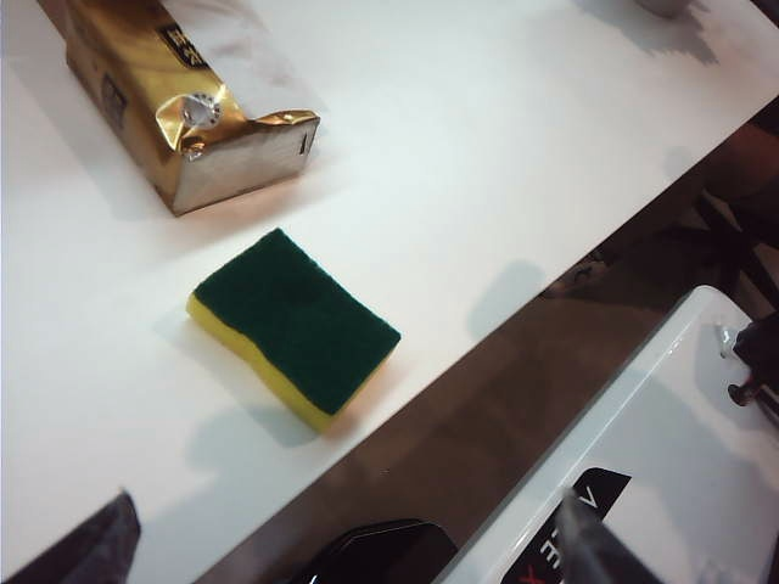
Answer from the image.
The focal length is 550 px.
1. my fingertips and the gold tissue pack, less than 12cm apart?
No
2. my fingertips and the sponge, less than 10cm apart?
No
